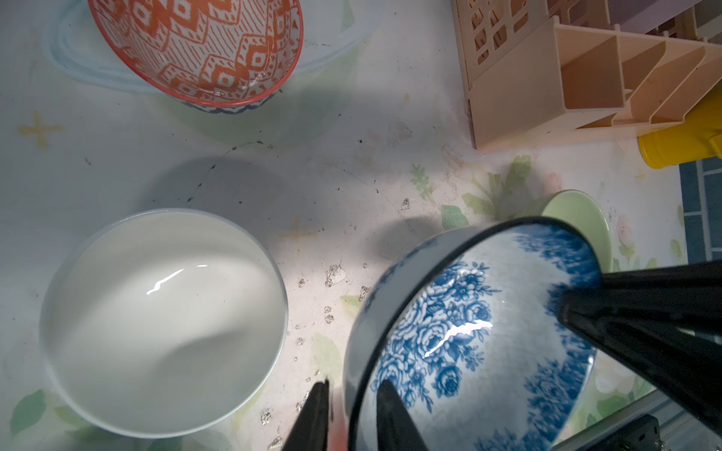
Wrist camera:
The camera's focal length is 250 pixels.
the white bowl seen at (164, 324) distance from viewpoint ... 18cm
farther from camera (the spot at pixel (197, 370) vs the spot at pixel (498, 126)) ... the spot at pixel (498, 126)
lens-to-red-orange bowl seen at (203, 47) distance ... 20cm
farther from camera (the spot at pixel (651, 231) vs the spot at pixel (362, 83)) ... the spot at pixel (651, 231)
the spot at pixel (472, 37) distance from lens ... 27cm
